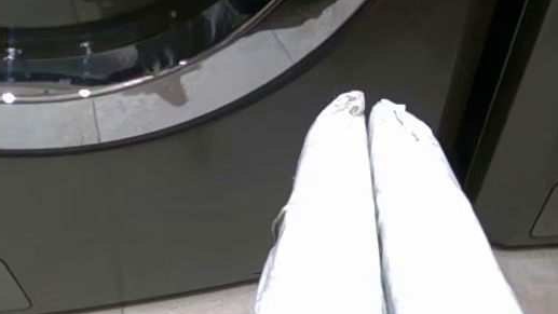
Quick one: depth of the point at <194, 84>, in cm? 54.4
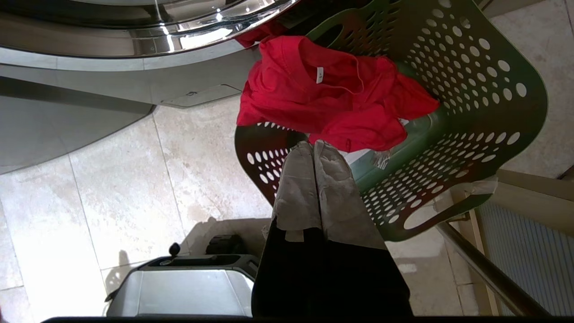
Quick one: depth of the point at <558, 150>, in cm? 64.0
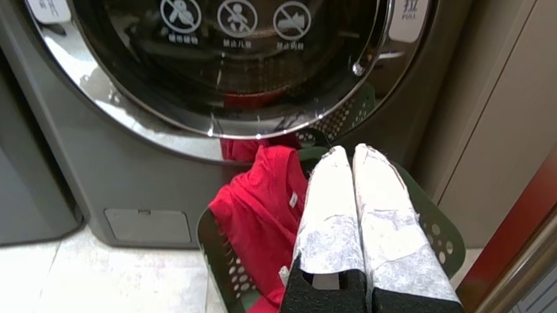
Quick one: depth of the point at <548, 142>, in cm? 74.7
